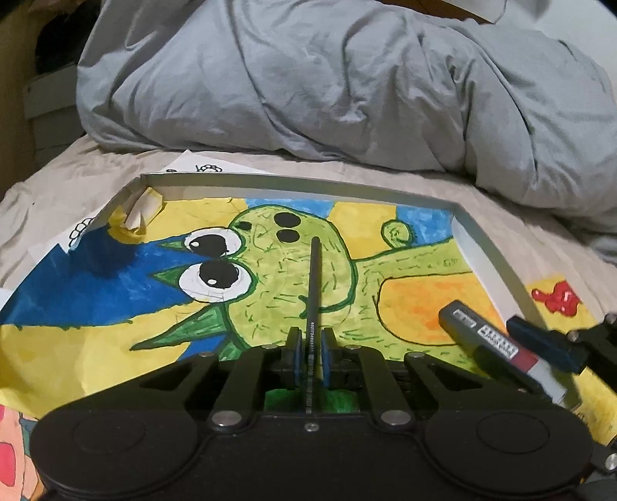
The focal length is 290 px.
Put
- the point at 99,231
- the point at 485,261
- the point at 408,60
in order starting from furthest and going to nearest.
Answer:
the point at 408,60 → the point at 485,261 → the point at 99,231

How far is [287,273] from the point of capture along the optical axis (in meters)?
0.219

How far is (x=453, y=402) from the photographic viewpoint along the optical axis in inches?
2.38

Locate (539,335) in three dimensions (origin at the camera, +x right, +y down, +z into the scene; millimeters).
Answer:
(123, 38, 117)

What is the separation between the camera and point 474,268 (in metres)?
0.254

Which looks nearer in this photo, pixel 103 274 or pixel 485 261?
pixel 103 274

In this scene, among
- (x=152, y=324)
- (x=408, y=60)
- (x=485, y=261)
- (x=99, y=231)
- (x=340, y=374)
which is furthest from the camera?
(x=408, y=60)

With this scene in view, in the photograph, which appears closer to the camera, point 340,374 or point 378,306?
point 340,374

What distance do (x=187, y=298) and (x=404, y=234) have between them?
209mm

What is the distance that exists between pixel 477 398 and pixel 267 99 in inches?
16.66

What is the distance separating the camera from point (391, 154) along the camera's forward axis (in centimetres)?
40.4

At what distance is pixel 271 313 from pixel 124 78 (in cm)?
48.7

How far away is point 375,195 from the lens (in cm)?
29.5

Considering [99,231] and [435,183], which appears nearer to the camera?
[99,231]

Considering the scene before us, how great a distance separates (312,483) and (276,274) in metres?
0.180

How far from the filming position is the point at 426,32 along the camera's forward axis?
0.359 m

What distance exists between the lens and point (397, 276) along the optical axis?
0.232 m

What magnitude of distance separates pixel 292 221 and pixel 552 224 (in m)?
0.484

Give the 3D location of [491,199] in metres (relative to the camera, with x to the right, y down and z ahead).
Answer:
(0.308, -0.114, 0.416)

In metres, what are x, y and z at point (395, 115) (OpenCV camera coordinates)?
(0.118, -0.211, 0.352)

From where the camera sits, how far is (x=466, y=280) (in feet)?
0.790

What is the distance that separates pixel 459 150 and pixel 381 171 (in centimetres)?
13.6

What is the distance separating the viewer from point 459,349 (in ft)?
0.591
